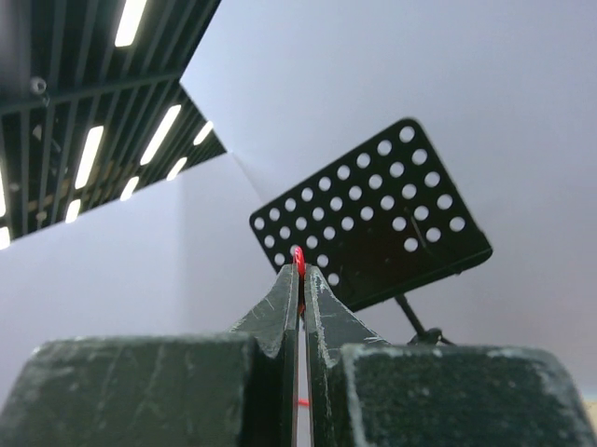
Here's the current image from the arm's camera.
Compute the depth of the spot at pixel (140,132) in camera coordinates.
Close to 373 centimeters.
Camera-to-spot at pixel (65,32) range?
Its depth is about 203 centimeters.
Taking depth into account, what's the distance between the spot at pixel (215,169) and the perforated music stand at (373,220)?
It's about 64 centimeters.
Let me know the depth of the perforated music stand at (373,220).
I'd estimate 66 centimeters.
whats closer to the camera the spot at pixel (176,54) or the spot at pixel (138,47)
The closer one is the spot at pixel (138,47).
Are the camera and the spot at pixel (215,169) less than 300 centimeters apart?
Yes.
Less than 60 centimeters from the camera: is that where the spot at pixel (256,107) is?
No.
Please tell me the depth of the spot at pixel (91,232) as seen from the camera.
Estimated at 89 centimeters.
